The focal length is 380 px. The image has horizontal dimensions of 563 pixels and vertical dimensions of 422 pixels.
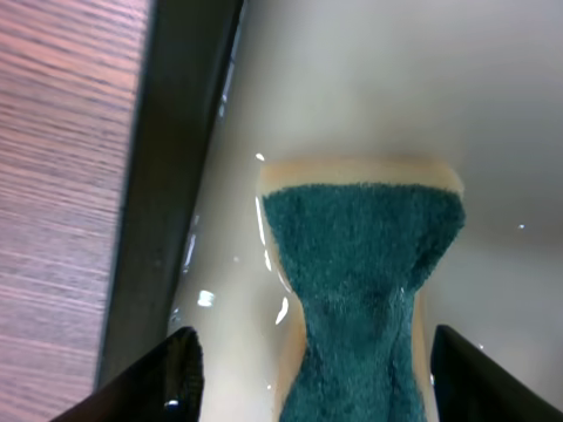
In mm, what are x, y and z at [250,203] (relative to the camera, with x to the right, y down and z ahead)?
(-9, -2, 121)

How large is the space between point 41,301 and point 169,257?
0.056m

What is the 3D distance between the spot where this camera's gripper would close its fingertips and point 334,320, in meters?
0.011

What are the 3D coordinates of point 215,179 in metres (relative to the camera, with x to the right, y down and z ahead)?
(-0.020, -0.010, 0.119)

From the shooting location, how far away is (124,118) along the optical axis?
0.121 m

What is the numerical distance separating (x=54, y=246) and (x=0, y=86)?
53 mm

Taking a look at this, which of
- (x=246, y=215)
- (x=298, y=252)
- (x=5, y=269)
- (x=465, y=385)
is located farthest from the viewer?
(x=5, y=269)

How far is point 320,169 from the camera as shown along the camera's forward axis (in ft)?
0.370

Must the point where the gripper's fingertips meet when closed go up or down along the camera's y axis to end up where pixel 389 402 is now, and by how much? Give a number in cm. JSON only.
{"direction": "down", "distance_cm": 2.2}

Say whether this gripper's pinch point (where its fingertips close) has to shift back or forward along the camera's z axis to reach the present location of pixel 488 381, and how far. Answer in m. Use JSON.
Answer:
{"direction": "back", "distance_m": 0.033}

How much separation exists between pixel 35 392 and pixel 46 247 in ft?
0.219

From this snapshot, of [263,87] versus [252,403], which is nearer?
[263,87]

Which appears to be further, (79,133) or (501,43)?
(79,133)

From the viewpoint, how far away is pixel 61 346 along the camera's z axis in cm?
15.3

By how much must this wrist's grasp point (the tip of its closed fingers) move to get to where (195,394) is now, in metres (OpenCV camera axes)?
(-0.029, 0.010, -0.002)

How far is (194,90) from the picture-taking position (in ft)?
0.370

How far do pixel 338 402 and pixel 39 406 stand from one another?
13.0cm

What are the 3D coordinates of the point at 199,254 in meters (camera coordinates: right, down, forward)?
(-0.026, 0.014, 0.128)

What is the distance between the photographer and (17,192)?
133 millimetres

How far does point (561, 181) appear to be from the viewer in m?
0.109

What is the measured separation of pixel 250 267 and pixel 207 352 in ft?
0.128

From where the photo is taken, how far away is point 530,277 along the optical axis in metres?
0.119

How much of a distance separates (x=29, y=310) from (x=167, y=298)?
0.056 meters

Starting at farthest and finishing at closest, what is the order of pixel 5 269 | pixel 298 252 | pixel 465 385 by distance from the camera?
pixel 5 269 > pixel 298 252 > pixel 465 385

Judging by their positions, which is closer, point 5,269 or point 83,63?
point 83,63

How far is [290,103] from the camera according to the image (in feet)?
0.361

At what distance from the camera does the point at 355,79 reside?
10.6 cm
